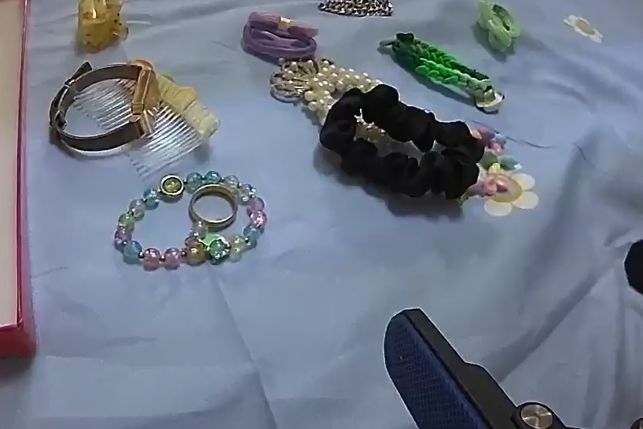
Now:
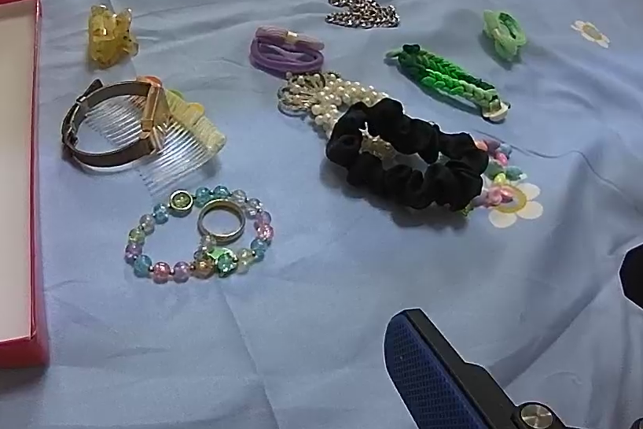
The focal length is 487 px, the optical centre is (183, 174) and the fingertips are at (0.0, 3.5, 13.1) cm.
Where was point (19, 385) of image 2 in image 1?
[5, 375]
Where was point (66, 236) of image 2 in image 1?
[53, 222]
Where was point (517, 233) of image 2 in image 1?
[513, 222]
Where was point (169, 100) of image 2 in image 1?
[160, 84]
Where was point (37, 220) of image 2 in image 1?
[24, 206]
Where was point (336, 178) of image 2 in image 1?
[330, 165]
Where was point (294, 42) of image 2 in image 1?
[287, 28]
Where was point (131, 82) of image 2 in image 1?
[121, 65]
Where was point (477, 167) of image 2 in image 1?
[473, 155]
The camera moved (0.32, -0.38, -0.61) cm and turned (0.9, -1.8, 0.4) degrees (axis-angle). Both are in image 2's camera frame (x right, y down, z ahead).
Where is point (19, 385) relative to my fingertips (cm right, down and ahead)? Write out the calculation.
Same point in image 1: (5, 375)
Lens distortion: too large to triangulate
Depth by eye: about 18.5 cm
Right of the camera: about -7.0 cm
Down from the camera: about 9.0 cm
Offset = (right, down, depth) - fingertips = (-7.0, 9.0, 18.5) - (0.0, 3.5, 13.1) = (-7.0, 5.5, 5.4) cm
Is that point where the fingertips would close? no
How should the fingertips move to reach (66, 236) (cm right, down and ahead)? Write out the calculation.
Same point in image 1: (53, 222)
Lens distortion: small
Without the rotation = (53, 222) rotated by (-0.9, 1.8, -0.4) degrees = (69, 230)
Disparity in y = 230 - 236 = -6 px, too small to triangulate
Depth by eye: about 23.7 cm
Right of the camera = (x - centre x) * depth / focal length = (66 - 183) * 23.7 / 487 = -5.7 cm
Down from the camera = (y - centre y) * depth / focal length = (236 - 174) * 23.7 / 487 = 3.0 cm
Offset = (right, down, depth) - fingertips = (-5.7, 3.0, 23.7) - (0.0, 3.5, 13.1) = (-5.7, -0.5, 10.6) cm
Is that point where the fingertips would close? no
